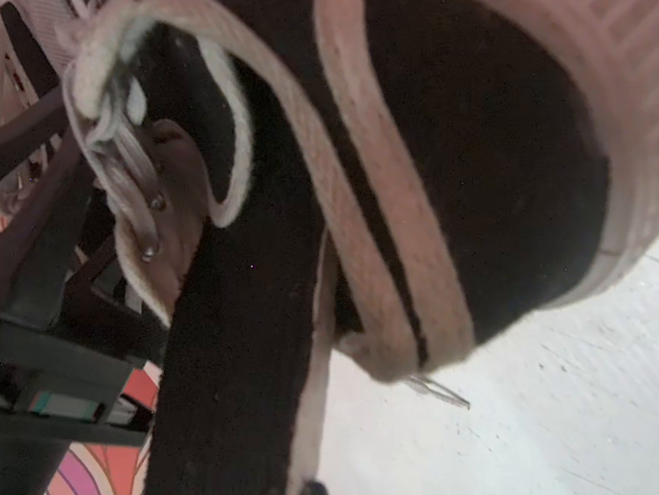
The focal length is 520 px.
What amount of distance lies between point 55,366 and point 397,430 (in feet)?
0.640

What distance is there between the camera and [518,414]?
21.8 cm

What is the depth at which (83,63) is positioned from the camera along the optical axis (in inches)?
4.19

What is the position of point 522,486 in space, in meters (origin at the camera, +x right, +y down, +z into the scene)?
(0.085, 0.099, 0.243)

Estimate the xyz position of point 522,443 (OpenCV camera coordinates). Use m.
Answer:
(0.080, 0.076, 0.227)

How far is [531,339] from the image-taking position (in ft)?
0.624

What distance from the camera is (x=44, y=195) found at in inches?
5.65

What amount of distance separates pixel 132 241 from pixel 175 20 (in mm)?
62

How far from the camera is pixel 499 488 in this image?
0.257 m

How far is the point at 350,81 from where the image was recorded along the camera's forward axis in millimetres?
79

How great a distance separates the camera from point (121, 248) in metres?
0.134

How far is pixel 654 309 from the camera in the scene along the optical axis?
0.153 metres
